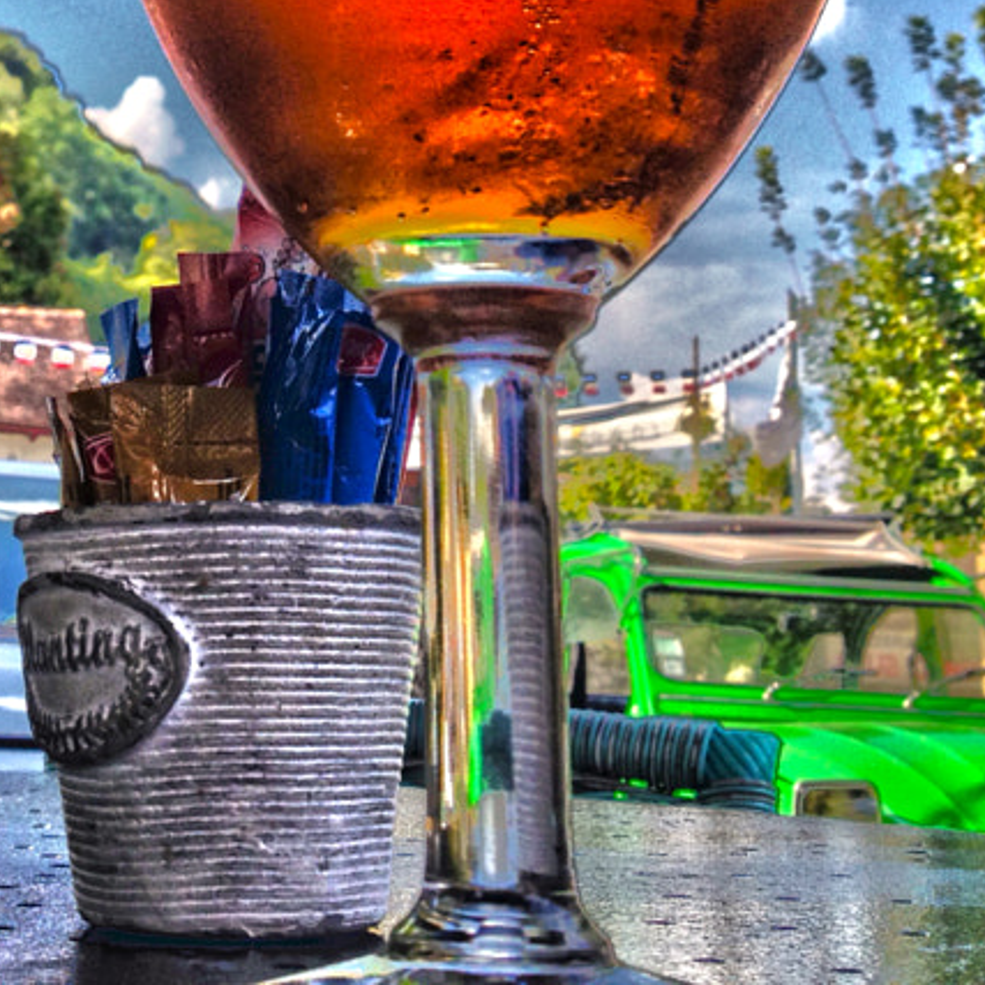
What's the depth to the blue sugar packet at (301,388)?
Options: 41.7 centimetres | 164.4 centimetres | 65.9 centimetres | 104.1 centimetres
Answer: 65.9 centimetres
